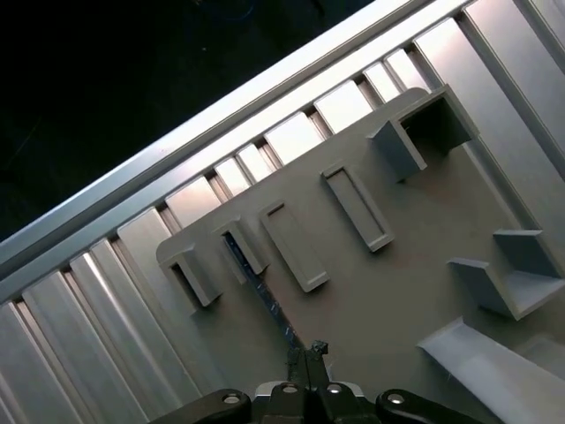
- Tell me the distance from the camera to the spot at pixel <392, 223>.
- Approximately 22.3 cm
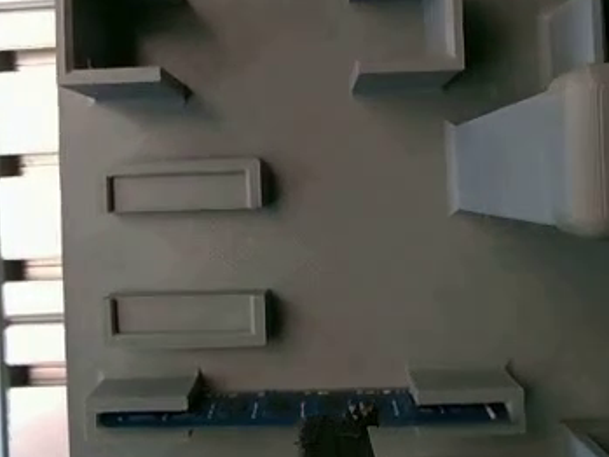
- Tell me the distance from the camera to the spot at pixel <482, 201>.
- Approximately 20.7 cm
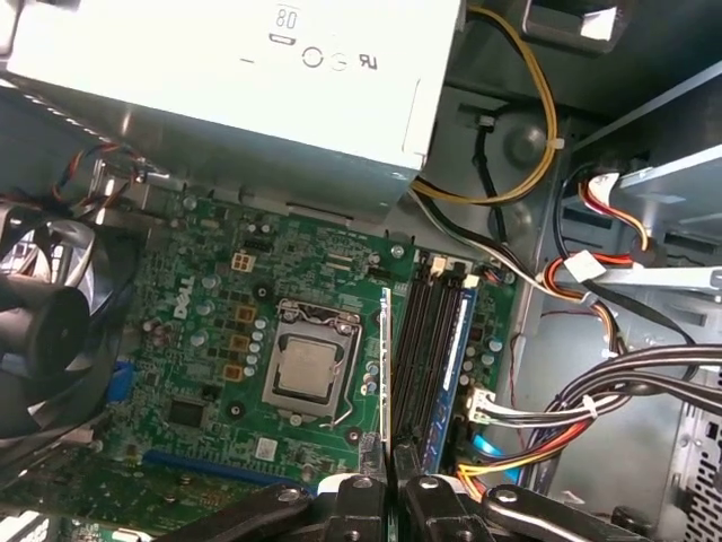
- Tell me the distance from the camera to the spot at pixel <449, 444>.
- Approximately 26.9 cm
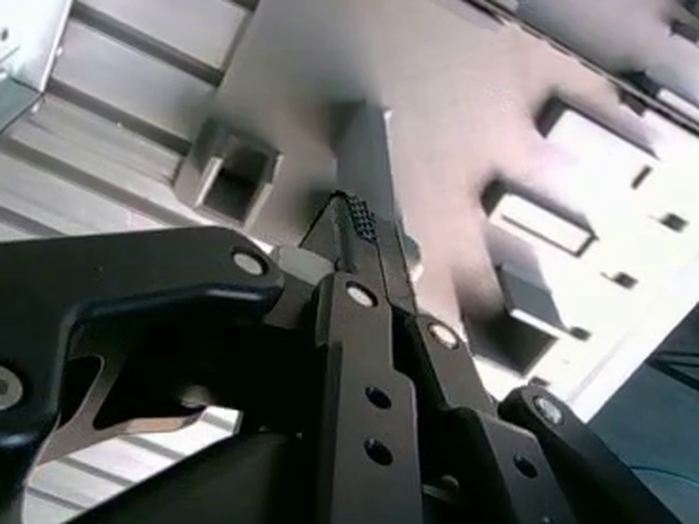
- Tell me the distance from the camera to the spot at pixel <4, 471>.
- Approximately 7.0 cm
